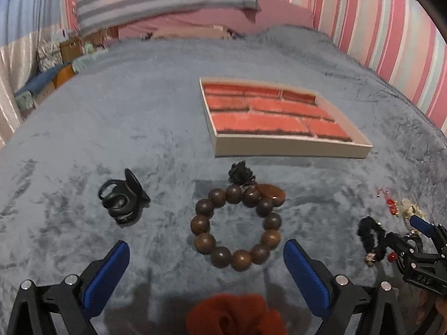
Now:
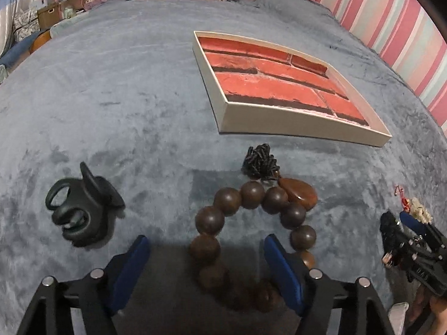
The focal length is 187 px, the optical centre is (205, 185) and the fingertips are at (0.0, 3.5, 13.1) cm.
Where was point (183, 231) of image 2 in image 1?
[187, 215]
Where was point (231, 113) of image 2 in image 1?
[220, 143]
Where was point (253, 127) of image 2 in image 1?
[239, 152]
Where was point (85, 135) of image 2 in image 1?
[122, 157]
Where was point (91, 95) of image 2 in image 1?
[123, 130]
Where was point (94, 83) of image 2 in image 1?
[124, 121]
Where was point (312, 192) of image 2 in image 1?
[281, 192]
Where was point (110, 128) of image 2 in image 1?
[140, 153]
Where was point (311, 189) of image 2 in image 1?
[280, 191]
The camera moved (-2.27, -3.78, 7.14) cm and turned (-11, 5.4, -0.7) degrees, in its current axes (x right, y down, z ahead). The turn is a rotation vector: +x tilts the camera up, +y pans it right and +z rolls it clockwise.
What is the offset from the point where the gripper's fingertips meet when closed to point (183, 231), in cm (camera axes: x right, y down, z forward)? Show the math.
Same point in image 1: (187, 215)
Lens distortion: small
Without the rotation = (187, 215) rotated by (11, -5.4, 0.7) degrees = (169, 179)
Disparity in y = 179 - 231 = -52 px
Pixels from centre = 179 - 185 = -6 px
Depth = (focal length × move down - pixels from centre × move ahead) / disparity = (187 × (-3.78) - (-6) × 7.14) / (-52) = (-706.86 - (-42.84)) / (-52) = -664.02 / (-52) = 12.8 cm
Right of the camera = (x - centre x) × depth / focal length = (183 - 205) × 12.8 / 187 = -1.5 cm
Down from the camera = (y - centre y) × depth / focal length = (231 - 185) × 12.8 / 187 = 3.1 cm
From the fingertips = (right, down, depth) - fingertips = (-1.5, 3.1, 12.8) - (0.0, 3.5, 13.1) = (-1.5, -0.4, -0.3) cm
Would the fingertips close on that exact spot? yes
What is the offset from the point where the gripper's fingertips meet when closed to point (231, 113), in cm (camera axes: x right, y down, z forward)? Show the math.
Same point in image 1: (220, 143)
Lens distortion: small
Without the rotation = (220, 143) rotated by (11, -5.4, 0.7) degrees = (203, 103)
Disparity in x = 203 - 231 = -28 px
Pixels from centre = 203 - 205 = -2 px
Depth = (focal length × move right - pixels from centre × move ahead) / disparity = (187 × (-2.27) - (-2) × 7.14) / (-28) = (-424.49 - (-14.28)) / (-28) = -410.21 / (-28) = 14.7 cm
Right of the camera ≈ 2.1 cm
Down from the camera ≈ -6.0 cm
From the fingertips = (right, down, depth) - fingertips = (2.1, -6.0, 14.7) - (0.0, 3.5, 13.1) = (2.1, -9.5, 1.6) cm
Would the fingertips close on that exact spot? no
